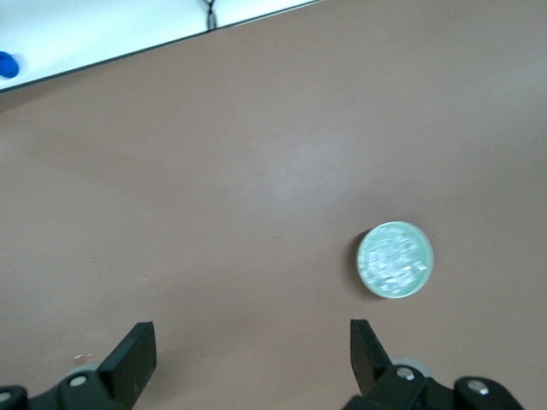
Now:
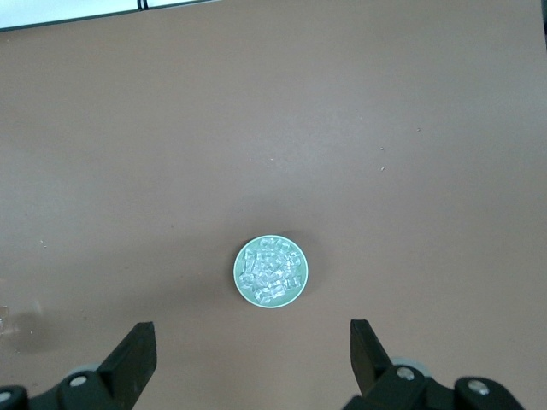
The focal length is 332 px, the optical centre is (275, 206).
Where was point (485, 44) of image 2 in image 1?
[527, 16]
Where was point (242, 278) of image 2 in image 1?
[366, 273]
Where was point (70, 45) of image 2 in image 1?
[147, 74]
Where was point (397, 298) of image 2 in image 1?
[508, 265]
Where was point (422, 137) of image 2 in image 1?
[493, 108]
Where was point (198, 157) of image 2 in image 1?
[293, 162]
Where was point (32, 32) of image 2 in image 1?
[106, 67]
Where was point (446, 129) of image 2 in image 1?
[512, 97]
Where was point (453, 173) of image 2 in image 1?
[528, 136]
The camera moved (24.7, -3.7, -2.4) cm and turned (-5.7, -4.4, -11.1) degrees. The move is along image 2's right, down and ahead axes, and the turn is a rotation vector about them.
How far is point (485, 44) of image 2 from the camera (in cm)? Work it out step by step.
Match in image 1: (527, 16)
Lens distortion: small
With the camera's turn undone = (527, 16) rotated by (5.7, 4.4, 11.1) degrees = (628, 17)
Disparity in x = 628 − 485 = 143 px
Pixels from centre = 628 − 275 = 353 px
Depth = (focal length × move right − pixels from centre × move ahead) ÷ disparity = (332 × 24.7 − 353 × (-2.4)) ÷ 143 = (8200.4 − (-847.2)) ÷ 143 = 9047.6 ÷ 143 = 63.3 cm
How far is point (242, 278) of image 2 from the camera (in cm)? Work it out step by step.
Match in image 1: (366, 273)
Lens distortion: small
With the camera's turn undone = (366, 273) rotated by (5.7, 4.4, 11.1) degrees = (380, 259)
Disparity in x = 380 − 242 = 138 px
Pixels from centre = 380 − 275 = 105 px
Depth = (focal length × move right − pixels from centre × move ahead) ÷ disparity = (332 × 24.7 − 105 × (-2.4)) ÷ 138 = (8200.4 − (-252)) ÷ 138 = 8452.4 ÷ 138 = 61.2 cm
